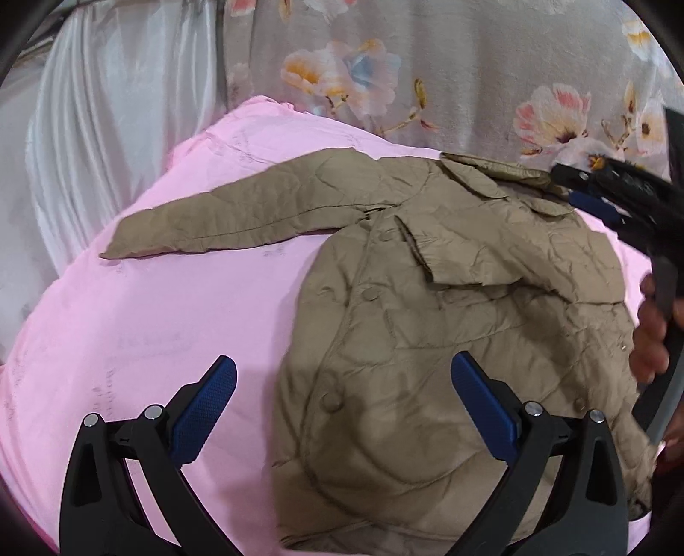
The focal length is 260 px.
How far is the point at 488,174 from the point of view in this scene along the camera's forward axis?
39.9cm

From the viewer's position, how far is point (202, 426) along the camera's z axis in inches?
2.85

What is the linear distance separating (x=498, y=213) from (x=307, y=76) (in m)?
0.517

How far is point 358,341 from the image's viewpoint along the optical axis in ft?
0.605

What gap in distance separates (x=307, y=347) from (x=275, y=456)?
3.19 inches

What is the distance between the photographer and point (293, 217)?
31.6 cm

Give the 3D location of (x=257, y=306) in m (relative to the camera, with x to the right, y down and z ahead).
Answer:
(-0.080, 0.028, 0.239)

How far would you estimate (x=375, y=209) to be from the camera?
1.060 feet

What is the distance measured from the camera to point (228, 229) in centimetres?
31.0

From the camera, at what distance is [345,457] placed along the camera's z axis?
132mm

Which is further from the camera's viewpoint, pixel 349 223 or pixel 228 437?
pixel 349 223

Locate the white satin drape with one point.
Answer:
(107, 128)

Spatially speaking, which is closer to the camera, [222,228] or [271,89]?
[222,228]

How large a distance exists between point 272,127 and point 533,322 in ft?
1.743

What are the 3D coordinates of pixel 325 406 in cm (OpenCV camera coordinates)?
(-1.1, 8.3, 15.5)

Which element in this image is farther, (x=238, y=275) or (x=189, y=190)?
(x=189, y=190)

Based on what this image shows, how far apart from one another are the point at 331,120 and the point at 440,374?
0.579m

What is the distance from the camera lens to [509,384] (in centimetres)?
16.2
